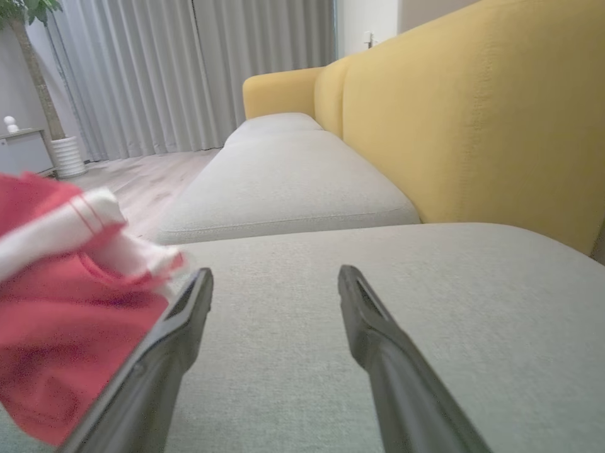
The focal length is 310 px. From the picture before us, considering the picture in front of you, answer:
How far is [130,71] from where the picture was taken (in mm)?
3323

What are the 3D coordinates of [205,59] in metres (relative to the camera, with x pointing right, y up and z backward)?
(-1.036, 1.786, -3.356)

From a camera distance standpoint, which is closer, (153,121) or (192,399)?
(192,399)

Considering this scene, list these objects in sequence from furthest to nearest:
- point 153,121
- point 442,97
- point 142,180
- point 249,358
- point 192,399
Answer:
point 153,121 > point 142,180 > point 442,97 > point 249,358 > point 192,399

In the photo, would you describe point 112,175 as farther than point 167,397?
Yes

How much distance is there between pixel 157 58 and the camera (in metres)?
3.30

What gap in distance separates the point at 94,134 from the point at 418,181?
159.88 inches

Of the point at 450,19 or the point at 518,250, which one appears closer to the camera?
the point at 518,250

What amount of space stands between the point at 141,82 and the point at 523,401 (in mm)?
4074

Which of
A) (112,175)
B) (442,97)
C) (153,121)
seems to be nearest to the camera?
(442,97)

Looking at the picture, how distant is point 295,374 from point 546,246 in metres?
0.36

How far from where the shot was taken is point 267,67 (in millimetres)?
3444

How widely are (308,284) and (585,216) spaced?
583 millimetres

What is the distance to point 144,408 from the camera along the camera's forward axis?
2.23 inches

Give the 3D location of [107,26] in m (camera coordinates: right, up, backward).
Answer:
(-2.028, 2.095, -3.147)

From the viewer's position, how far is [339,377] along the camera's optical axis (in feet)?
0.69

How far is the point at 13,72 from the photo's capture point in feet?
8.36

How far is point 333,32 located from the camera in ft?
11.12

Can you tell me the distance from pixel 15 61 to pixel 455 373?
3.92 m

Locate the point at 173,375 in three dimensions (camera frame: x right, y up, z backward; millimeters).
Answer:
(-31, -36, -70)

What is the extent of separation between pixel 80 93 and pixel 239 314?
4.25 m

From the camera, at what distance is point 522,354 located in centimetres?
22.9

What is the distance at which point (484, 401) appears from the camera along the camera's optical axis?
19.6cm
